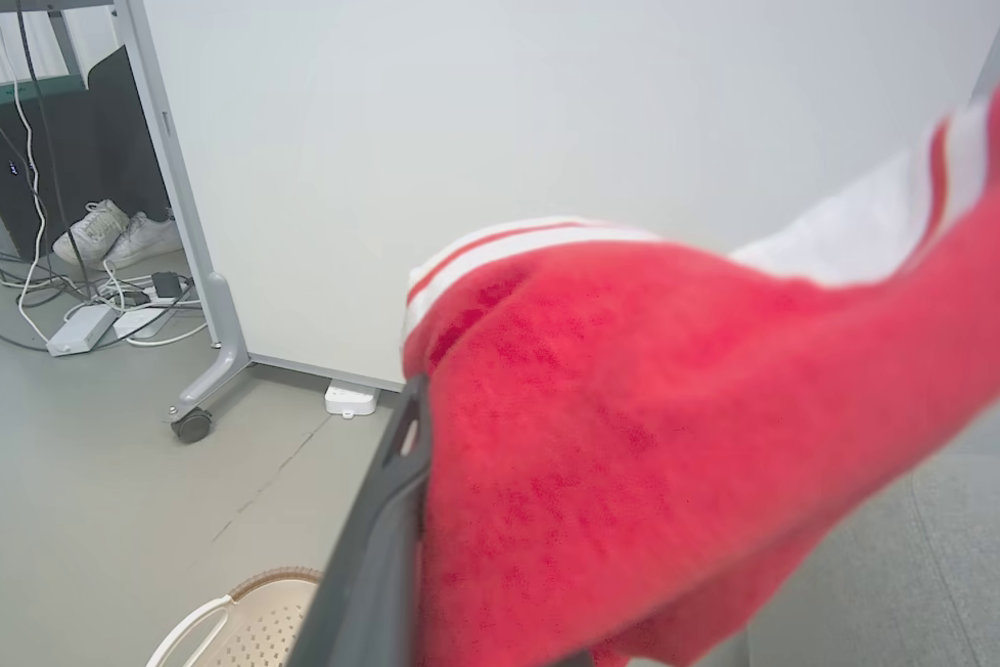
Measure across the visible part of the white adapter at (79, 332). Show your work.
Actual size ≈ 16.4 cm
Edges: (60, 355), (104, 305)
Size in pixels = √((104 - 60)² + (355 - 305)²) = 67 px
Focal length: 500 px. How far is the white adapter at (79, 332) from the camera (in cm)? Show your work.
Depth = focal length × actual size / size in pixels = 500 × 16.4 / 67 = 122.4 cm
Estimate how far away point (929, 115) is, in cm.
45.3
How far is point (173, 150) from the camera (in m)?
0.790
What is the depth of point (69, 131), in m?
1.471
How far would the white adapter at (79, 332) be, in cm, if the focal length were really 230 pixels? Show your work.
Depth = focal length × actual size / size in pixels = 230 × 16.4 / 67 = 56.3 cm
